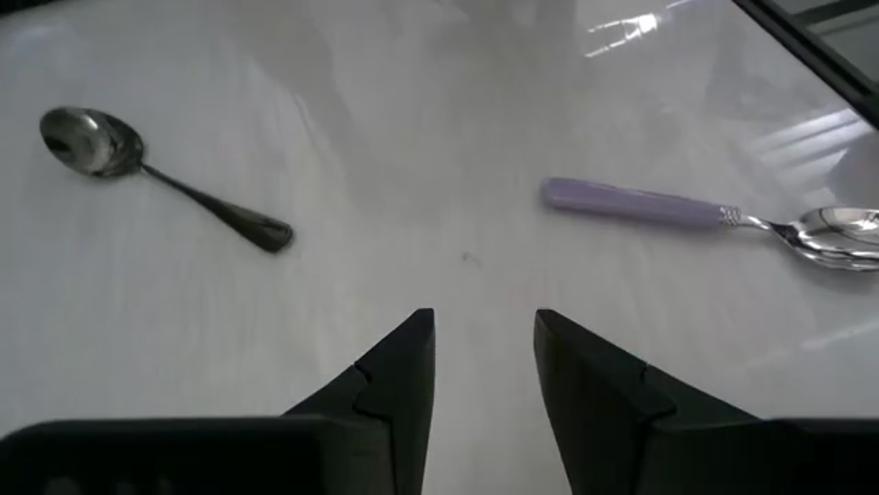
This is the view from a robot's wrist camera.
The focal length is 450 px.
Question: Someone wants to drag the dark spoon at (94, 143) to the lilac-handled silver spoon at (687, 213). Do they drag it right or left in the picture?
Answer: right

Question: Does a 5 centimetres forward stroke of the gripper carry the fingertips past the lilac-handled silver spoon at (687, 213)? Yes or no?
Answer: no

